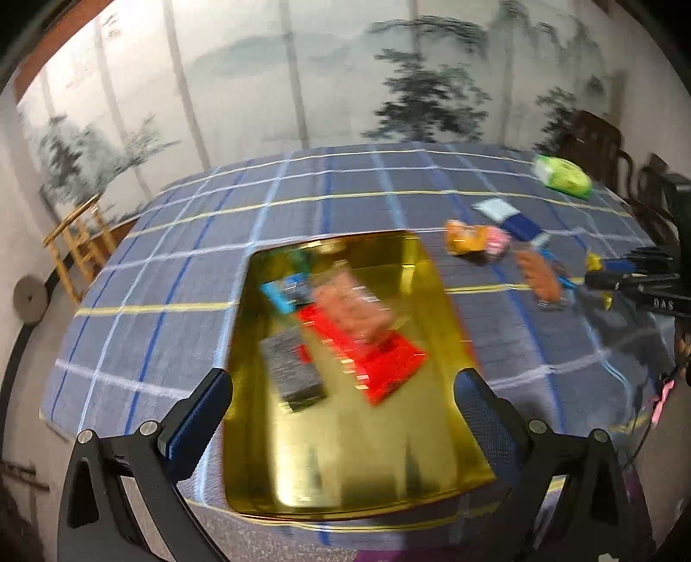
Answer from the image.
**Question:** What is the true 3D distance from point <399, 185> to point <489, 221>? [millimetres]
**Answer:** 170 millimetres.

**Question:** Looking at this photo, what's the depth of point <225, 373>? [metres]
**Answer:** 0.10 metres.

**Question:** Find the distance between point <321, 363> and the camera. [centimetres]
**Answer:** 23 centimetres.

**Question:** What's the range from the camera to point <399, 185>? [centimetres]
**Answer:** 43 centimetres.

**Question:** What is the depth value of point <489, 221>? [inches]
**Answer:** 14 inches.

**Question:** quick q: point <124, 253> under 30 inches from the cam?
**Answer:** Yes.

